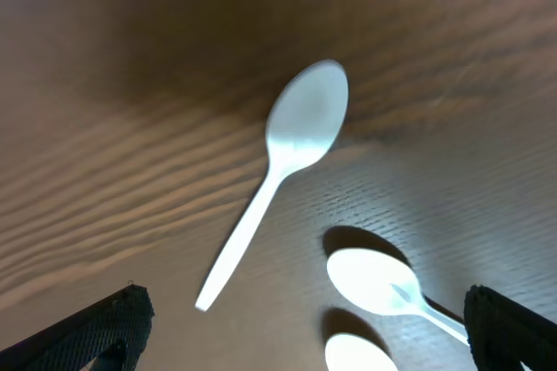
Input: How much approach distance remains between the fingertips and the spoon near 306,116? Answer in a sentence.
Output: The approach-axis offset between the TCP and the spoon near 306,116 is 11.2 centimetres.
Input: how much do we shift the wrist sideways to center the fingers on the spoon near 306,116
Answer in a sentence.
Output: For the fingers to line up with the spoon near 306,116, the hand should shift 0.2 centimetres right.
Input: The spoon near 306,116: how far above or below the gripper axis, as the wrist camera sees it? Answer in a sentence.
Output: The TCP, moving up or down in the tool frame to center on the spoon near 306,116, needs to go 2.5 centimetres up.
